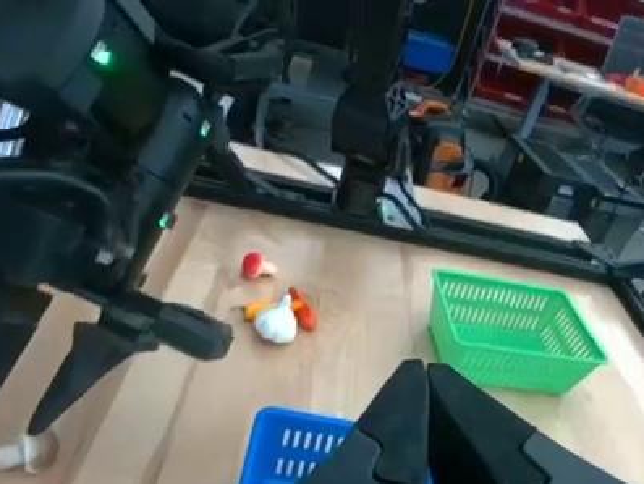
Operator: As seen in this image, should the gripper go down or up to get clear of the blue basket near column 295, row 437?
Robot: up
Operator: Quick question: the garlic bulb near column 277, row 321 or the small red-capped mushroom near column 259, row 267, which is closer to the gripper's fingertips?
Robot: garlic bulb
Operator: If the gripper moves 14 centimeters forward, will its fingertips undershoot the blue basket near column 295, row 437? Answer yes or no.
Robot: Yes
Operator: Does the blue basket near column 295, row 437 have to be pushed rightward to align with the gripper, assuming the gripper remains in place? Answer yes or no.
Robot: Yes
